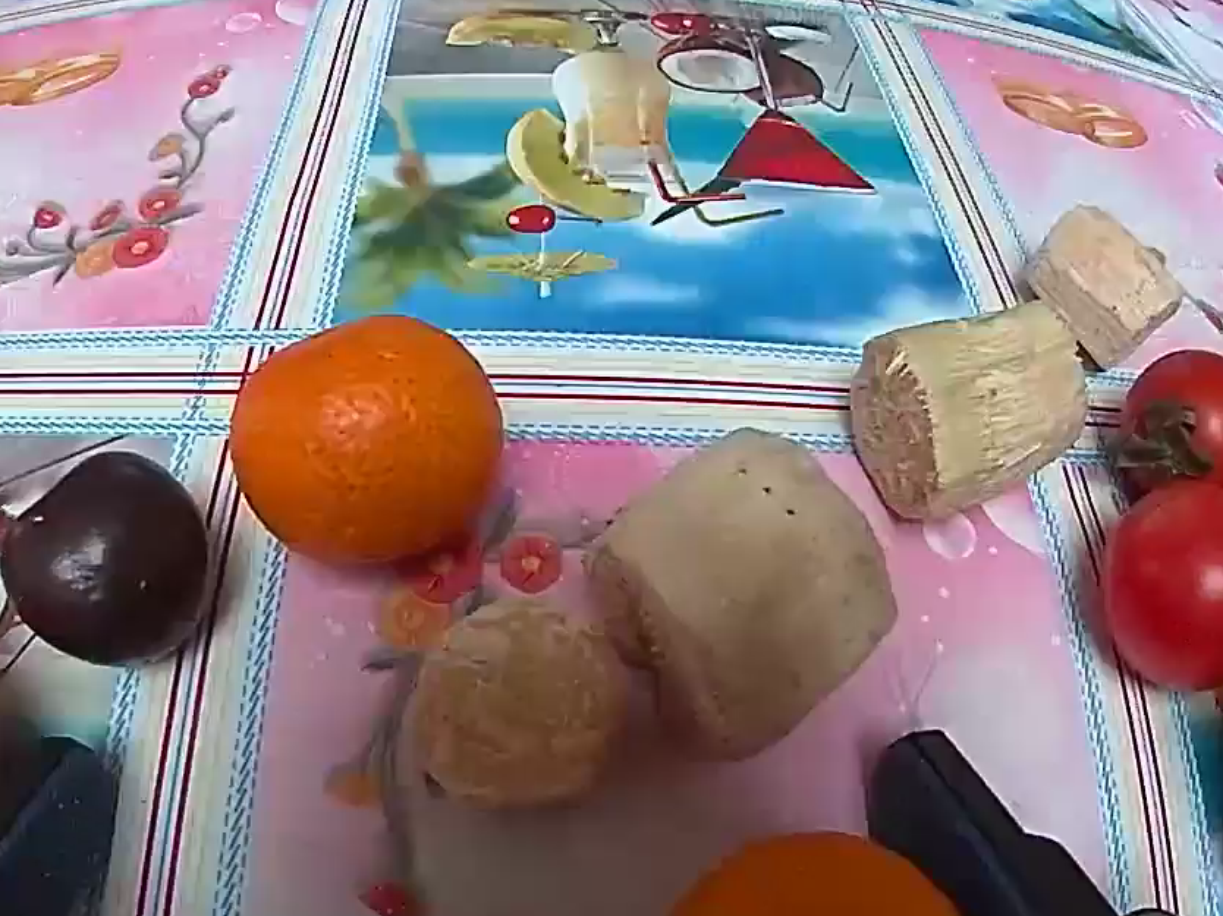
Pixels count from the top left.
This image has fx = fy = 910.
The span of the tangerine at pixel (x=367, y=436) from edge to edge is 3.4 cm.
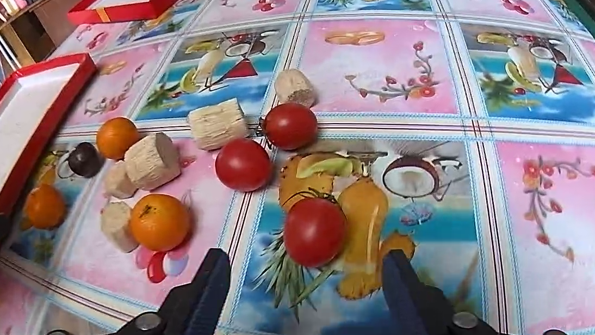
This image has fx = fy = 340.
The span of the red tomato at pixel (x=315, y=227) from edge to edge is 3.0 cm.
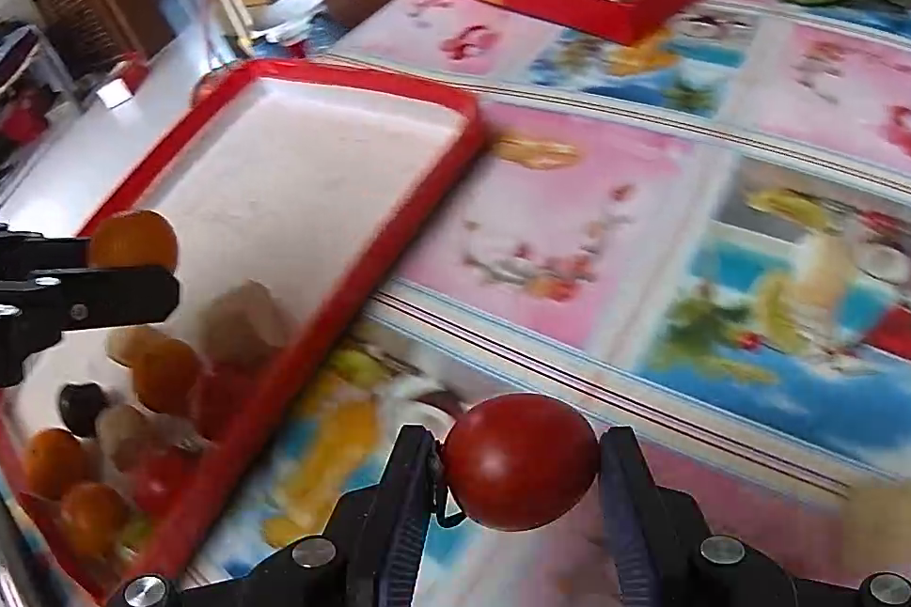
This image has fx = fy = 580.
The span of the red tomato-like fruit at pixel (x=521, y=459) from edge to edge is 3.1 cm.
